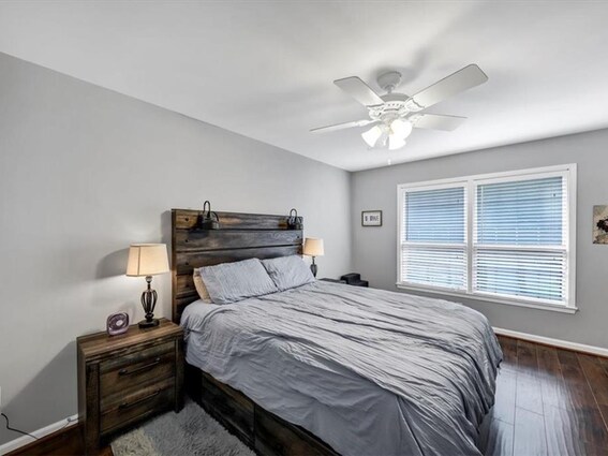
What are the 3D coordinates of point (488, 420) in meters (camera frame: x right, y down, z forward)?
(1.35, 1.41, 1.97)

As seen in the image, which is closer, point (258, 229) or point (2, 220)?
point (2, 220)

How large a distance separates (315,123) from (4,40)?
2.26 metres

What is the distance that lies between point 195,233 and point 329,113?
5.73 ft

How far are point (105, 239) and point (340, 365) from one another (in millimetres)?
2028

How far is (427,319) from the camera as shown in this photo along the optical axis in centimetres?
200

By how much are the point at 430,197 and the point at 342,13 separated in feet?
11.0

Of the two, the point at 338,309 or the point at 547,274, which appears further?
the point at 547,274

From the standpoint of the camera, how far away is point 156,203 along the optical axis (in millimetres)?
2485

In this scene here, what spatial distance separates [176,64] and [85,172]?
3.51 ft

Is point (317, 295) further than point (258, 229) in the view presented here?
No

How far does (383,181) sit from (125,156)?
3.69 meters

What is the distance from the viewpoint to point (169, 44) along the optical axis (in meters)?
1.69

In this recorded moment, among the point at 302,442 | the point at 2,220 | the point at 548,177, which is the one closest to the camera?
the point at 302,442

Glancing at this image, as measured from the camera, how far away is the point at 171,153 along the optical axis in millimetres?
2597

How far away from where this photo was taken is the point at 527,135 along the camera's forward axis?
10.3 ft

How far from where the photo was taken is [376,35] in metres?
1.57

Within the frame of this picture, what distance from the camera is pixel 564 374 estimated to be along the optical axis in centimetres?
256

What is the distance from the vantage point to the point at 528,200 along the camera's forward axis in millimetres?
3381

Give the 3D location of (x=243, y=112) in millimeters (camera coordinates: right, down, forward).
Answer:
(-569, -1100, 2601)

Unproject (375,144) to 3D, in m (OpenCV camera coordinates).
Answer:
(0.65, -0.75, 2.44)

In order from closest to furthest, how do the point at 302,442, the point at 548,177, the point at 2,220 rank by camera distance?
the point at 302,442, the point at 2,220, the point at 548,177

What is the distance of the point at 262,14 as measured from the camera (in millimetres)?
1448
